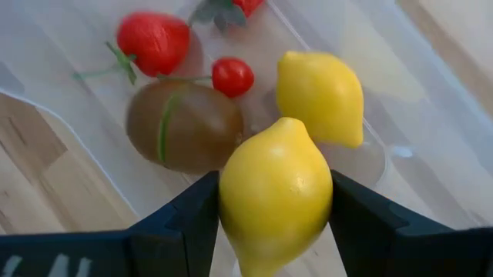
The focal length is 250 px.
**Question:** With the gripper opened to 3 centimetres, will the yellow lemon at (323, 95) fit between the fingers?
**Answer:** no

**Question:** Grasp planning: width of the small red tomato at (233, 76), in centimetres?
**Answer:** My estimate is 2.5 centimetres.

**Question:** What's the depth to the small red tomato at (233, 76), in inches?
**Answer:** It's about 5.7 inches away.

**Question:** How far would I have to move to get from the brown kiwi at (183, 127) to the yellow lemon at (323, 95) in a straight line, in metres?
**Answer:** I get 0.070 metres.

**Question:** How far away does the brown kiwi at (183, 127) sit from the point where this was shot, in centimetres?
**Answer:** It's 12.5 centimetres away.

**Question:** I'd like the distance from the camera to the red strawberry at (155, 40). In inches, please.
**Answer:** Roughly 5.4 inches from the viewpoint.

